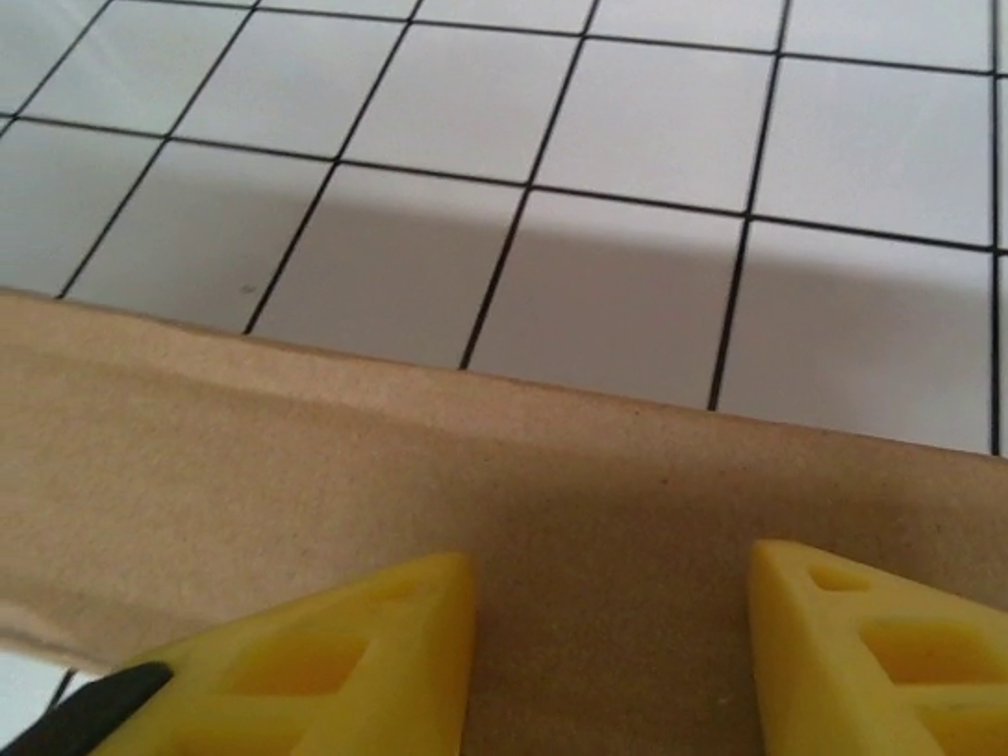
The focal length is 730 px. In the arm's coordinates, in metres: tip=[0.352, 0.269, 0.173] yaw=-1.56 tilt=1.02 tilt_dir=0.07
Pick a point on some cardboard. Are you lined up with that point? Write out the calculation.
Cardboard: at (199, 478)
Where the gripper would land, going straight down: (608, 589)
Gap right in the image ≈ -0.060 m
Gap up in the image ≈ 0.017 m
Image right, in the arm's axes = (cos(yaw), sin(yaw)) = (cos(-1.56), sin(-1.56)) = (0.011, -1.000)
Image up, in the arm's axes = (-sin(yaw), cos(yaw)) = (1.000, 0.011)
Move = gap right × image right + gap up × image up = -0.060 × (0.011, -1.000) + 0.017 × (1.000, 0.011) = (0.016, 0.060) m
Target = tip + move = (0.352, 0.269) + (0.016, 0.060) = (0.368, 0.329) m
Distance to move = √(0.016² + 0.060²) = 0.062 m
Lined up (within 0.02 m)? 0.062 ≥ 0.02, so no
